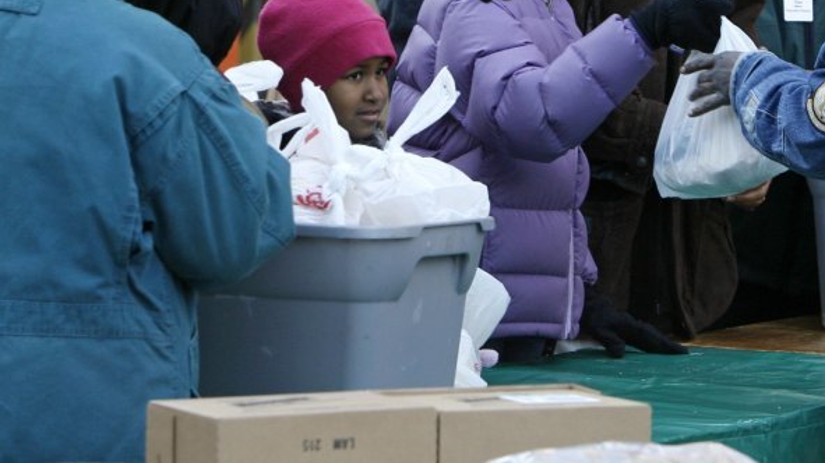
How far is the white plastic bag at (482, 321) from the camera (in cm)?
930.5
